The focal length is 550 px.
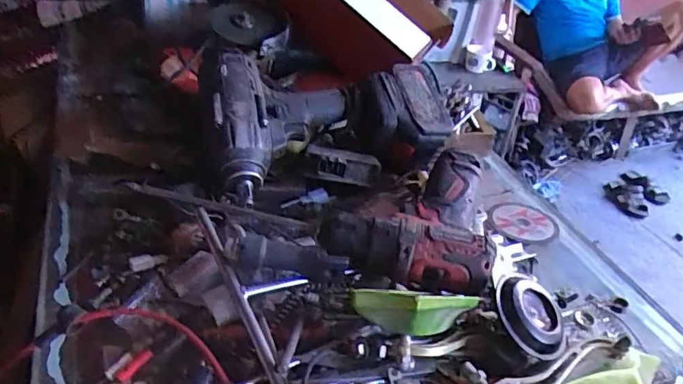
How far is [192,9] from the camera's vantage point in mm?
888

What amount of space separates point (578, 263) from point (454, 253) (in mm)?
211

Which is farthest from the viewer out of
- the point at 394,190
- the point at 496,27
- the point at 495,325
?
the point at 496,27

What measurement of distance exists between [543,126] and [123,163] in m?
2.363

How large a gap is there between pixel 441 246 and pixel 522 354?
0.100 m

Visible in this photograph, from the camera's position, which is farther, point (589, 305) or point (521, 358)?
point (589, 305)

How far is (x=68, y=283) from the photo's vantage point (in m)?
0.482

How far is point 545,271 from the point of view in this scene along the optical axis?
21.91 inches

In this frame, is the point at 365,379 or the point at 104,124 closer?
the point at 365,379

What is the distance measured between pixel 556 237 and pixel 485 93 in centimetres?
183.4

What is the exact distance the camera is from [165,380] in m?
0.395

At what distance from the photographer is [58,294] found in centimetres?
47.7

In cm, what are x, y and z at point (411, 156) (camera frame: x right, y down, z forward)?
(8.0, -4.0, 63.2)

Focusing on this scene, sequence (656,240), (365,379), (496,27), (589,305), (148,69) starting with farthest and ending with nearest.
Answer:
(496,27)
(656,240)
(148,69)
(589,305)
(365,379)

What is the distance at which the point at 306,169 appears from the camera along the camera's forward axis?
595mm

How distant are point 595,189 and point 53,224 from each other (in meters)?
2.533

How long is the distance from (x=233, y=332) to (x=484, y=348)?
0.647ft

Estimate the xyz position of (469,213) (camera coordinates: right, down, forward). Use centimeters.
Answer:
(12.0, 2.0, 51.1)

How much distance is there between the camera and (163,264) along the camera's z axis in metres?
0.493

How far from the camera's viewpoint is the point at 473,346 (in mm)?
421

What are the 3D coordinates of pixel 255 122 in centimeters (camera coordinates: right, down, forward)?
(-8.6, -6.9, 54.5)

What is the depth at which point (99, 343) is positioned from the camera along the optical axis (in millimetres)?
649

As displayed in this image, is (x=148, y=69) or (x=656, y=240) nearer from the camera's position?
(x=148, y=69)
